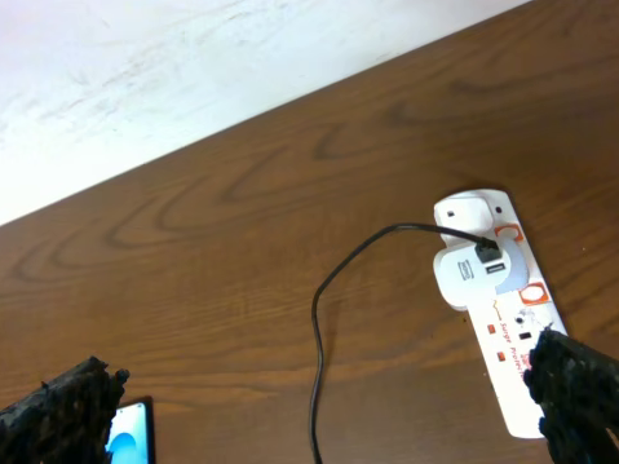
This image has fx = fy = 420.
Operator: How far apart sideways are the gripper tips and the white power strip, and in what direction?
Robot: Right by 14.7 cm.
